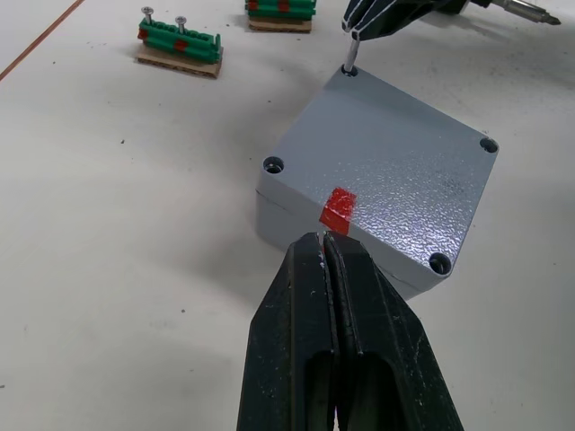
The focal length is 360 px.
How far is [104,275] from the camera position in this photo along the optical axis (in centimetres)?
16.0

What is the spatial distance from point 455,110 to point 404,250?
15.6cm

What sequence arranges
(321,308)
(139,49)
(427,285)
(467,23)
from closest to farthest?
(321,308) → (427,285) → (139,49) → (467,23)

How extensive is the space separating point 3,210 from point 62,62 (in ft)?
0.338

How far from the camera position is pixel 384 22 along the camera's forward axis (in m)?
0.148

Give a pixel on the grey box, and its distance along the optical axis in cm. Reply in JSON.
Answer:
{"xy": [287, 220], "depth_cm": 14.5}

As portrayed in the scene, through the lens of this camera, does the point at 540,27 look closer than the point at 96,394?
No

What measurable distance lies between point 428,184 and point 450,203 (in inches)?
0.43

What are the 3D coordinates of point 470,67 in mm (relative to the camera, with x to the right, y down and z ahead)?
(133, -107, 256)

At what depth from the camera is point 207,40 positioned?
0.691 ft

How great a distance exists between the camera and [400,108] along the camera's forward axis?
15.3 centimetres

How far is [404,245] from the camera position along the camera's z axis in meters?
0.122

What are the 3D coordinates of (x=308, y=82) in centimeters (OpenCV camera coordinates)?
(1.3, -8.6, 22.9)

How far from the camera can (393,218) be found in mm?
126

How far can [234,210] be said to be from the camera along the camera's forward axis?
18.1 cm

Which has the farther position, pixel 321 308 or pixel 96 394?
pixel 96 394

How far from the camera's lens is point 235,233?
0.574 feet

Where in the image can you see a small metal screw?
[349, 58]

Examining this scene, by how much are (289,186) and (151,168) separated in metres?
0.097

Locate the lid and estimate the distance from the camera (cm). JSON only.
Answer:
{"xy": [394, 170], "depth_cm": 13.7}
